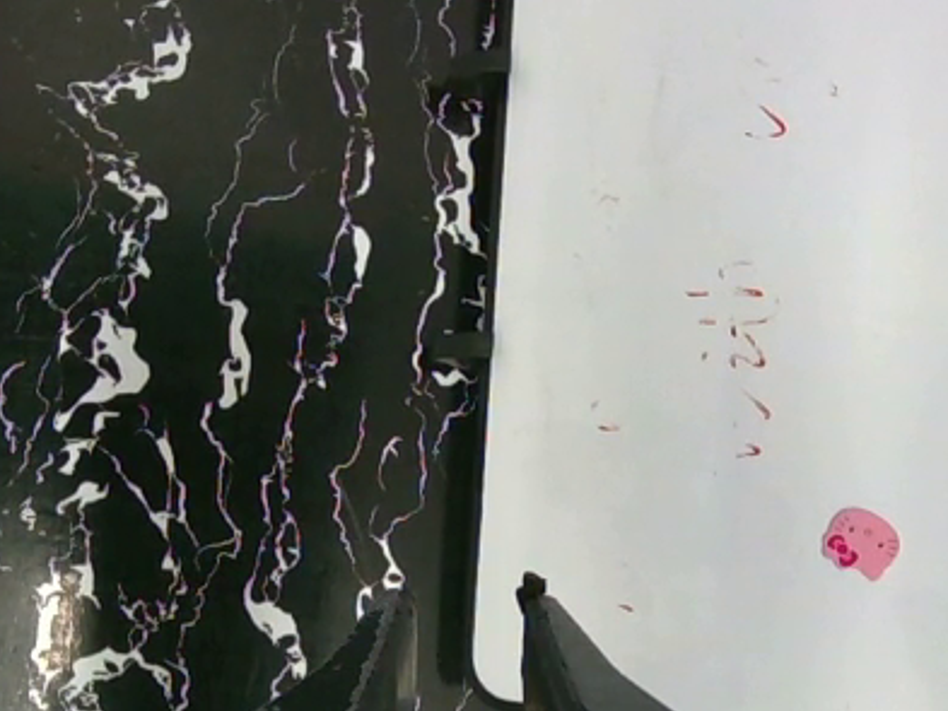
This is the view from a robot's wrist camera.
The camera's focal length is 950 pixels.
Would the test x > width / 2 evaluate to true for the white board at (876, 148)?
Yes.
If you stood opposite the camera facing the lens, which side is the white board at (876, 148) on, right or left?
Left.
